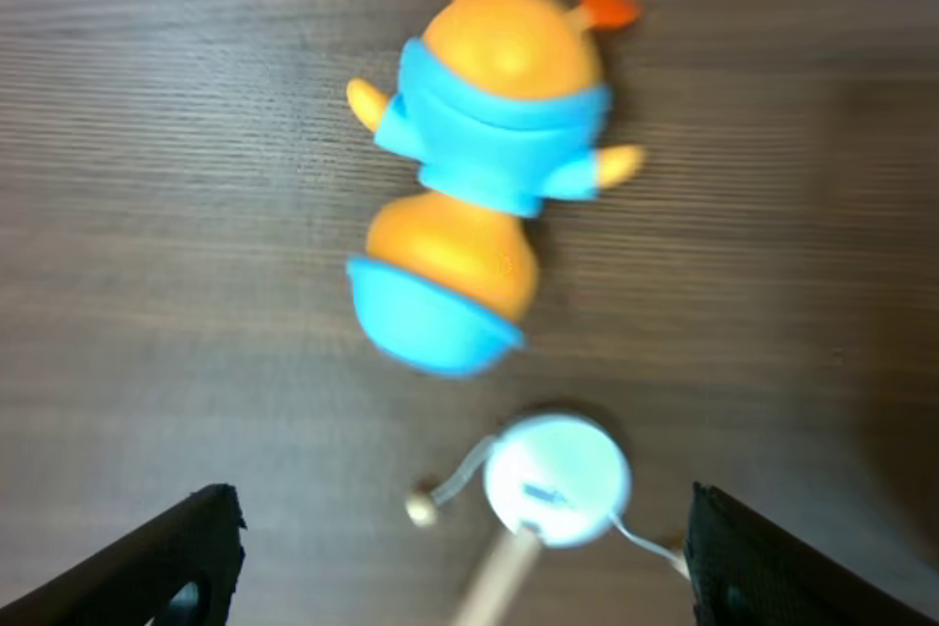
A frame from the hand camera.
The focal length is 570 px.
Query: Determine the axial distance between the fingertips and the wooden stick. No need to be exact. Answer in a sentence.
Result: I'd say 8cm.
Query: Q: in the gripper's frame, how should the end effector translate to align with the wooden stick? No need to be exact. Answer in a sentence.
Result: Go 2cm to the right and 10cm down.
